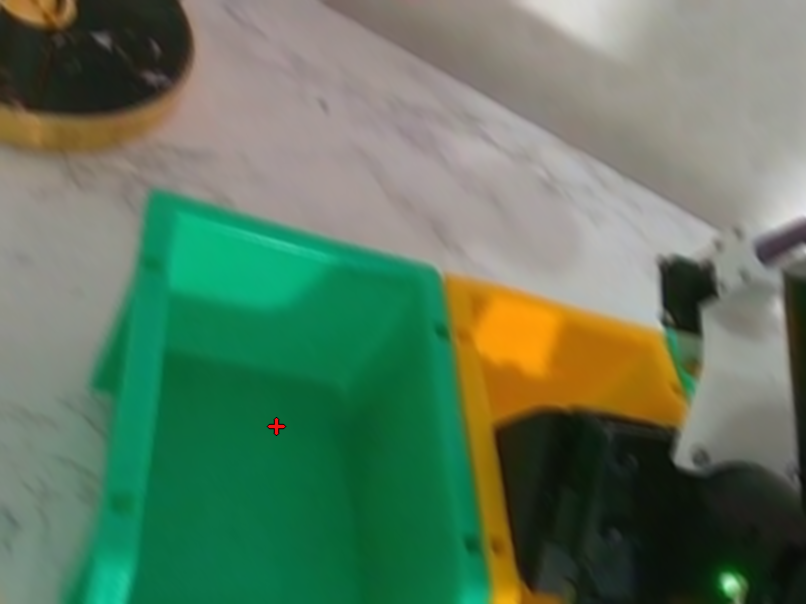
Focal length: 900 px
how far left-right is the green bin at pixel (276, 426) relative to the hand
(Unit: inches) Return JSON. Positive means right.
{"right_in": -2.8}

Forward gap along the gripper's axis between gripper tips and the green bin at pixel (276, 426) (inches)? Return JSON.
{"result_in": 9.4}

